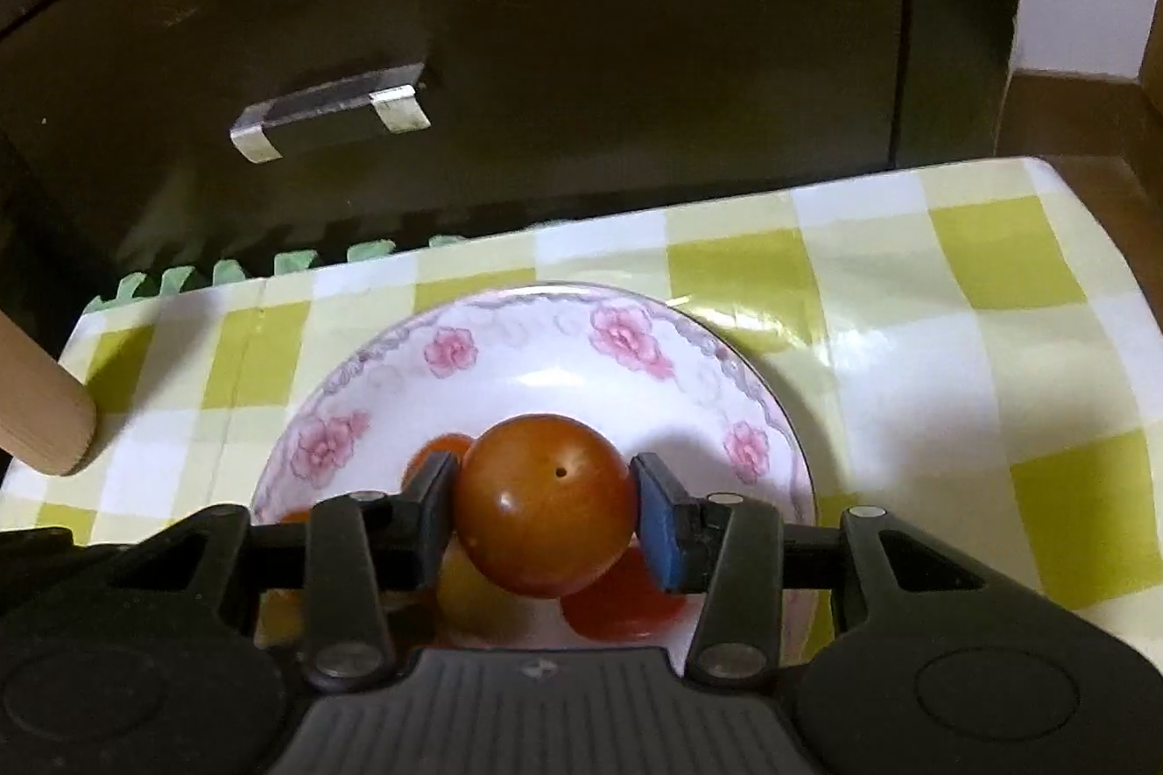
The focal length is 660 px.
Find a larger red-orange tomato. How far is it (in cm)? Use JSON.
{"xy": [545, 495], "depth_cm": 12.0}
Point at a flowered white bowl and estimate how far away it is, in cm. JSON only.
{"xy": [613, 361], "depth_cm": 22.3}
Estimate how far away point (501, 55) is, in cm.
23.1
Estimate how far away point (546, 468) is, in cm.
12.3
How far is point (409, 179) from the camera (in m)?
0.285
